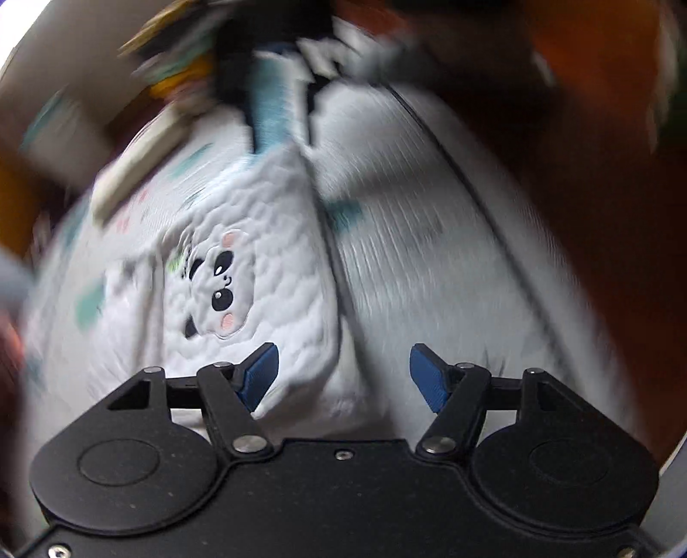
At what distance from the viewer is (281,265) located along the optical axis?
0.810ft

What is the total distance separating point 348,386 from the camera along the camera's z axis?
167mm

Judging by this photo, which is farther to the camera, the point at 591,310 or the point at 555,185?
the point at 555,185

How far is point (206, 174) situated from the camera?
43.4 cm

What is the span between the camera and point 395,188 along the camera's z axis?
25.4 cm

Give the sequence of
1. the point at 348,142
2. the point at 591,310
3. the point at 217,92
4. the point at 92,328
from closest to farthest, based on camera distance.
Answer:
the point at 591,310, the point at 217,92, the point at 348,142, the point at 92,328

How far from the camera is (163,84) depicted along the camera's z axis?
0.522 meters

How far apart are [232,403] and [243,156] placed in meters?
0.398

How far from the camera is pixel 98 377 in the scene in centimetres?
24.7

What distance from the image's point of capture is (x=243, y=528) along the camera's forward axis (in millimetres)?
39

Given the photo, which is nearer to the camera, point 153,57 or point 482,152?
point 482,152

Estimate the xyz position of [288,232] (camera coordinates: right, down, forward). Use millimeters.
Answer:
(-46, -38, 260)

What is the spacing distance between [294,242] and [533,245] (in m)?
0.179

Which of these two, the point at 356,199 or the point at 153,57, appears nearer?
the point at 356,199

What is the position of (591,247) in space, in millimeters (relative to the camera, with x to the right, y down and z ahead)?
(162, -21, 164)

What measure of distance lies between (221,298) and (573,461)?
10.30 inches

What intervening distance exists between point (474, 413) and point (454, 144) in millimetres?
246

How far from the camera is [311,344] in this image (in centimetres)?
18.6

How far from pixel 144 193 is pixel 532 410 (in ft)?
2.237

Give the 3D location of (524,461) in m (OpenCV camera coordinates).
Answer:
(0.038, 0.039, 0.051)

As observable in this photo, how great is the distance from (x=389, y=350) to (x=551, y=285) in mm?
109

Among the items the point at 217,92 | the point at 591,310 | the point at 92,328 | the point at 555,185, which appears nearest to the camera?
the point at 591,310

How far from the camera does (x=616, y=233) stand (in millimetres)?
158
